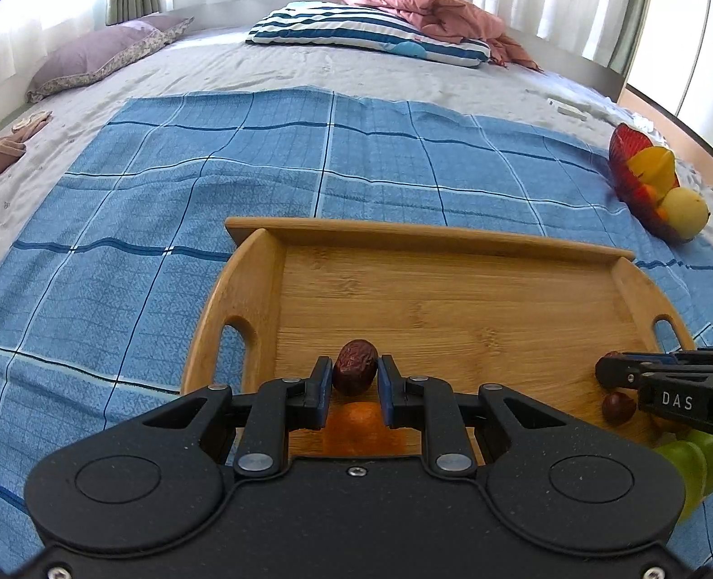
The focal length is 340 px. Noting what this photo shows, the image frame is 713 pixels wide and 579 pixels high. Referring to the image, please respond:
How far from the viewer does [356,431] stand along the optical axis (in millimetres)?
130

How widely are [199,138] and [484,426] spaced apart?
380 millimetres

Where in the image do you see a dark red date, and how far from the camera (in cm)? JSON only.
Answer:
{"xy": [355, 373], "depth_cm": 15.1}

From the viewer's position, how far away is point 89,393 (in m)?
0.150

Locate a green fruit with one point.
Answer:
(689, 458)

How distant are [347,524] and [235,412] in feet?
0.184

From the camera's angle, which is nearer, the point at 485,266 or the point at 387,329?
the point at 387,329

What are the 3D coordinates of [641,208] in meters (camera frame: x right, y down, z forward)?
(0.410, -0.114, 0.346)

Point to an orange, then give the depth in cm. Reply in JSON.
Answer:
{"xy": [365, 427], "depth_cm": 13.1}

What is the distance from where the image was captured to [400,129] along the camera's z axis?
0.383m

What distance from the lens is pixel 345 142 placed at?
343 millimetres

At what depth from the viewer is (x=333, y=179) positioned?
294mm

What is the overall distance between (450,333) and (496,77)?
0.905 m

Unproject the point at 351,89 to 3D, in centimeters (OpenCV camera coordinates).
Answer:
(-0.8, -34.4, 51.0)

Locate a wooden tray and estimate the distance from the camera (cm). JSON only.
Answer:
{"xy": [449, 241], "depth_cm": 24.1}

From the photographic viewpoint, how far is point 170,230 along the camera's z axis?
240 mm

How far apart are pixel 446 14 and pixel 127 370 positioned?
106.5 cm

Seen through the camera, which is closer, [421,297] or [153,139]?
[421,297]

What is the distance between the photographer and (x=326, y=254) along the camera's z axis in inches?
9.15

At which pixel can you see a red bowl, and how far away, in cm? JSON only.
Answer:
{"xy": [620, 164], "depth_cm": 36.6}

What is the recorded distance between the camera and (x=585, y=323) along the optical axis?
220 mm

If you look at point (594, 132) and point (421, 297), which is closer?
point (421, 297)
